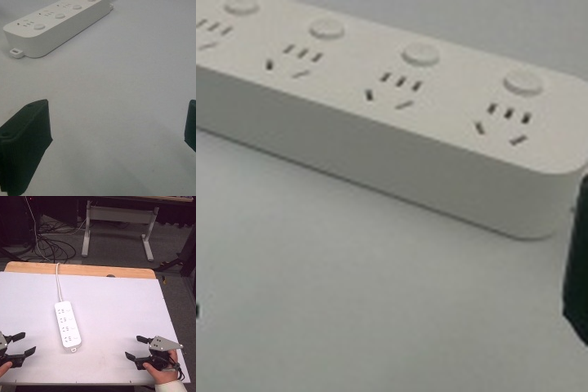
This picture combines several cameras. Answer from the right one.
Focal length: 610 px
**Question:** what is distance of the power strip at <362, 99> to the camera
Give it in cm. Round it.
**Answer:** 23

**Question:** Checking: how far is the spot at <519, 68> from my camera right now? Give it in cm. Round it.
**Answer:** 26

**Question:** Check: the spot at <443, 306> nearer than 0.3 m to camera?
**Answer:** Yes

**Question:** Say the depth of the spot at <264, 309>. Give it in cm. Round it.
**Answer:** 19

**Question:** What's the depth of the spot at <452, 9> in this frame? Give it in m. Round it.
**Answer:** 0.37

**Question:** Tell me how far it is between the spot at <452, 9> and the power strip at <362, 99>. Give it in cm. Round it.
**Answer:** 16

